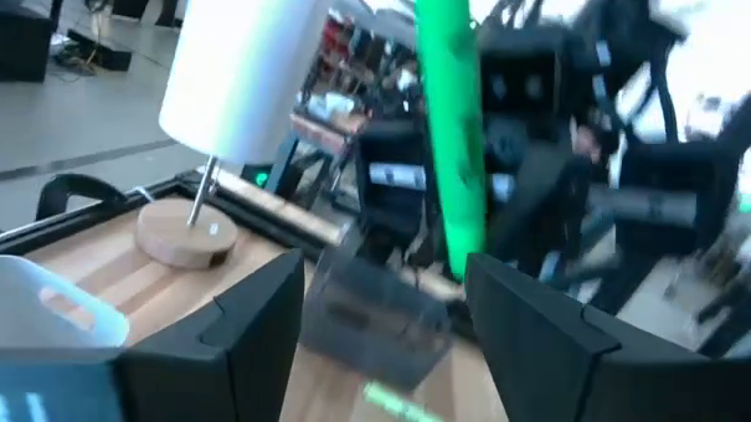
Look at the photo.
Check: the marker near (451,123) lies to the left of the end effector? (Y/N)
N
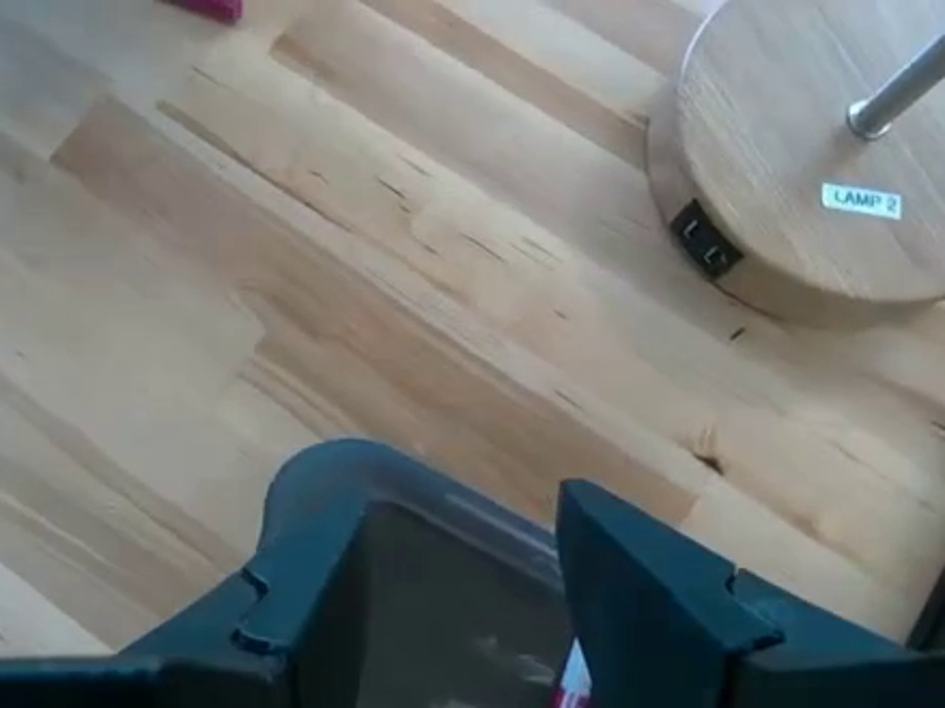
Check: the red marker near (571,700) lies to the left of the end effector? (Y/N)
N
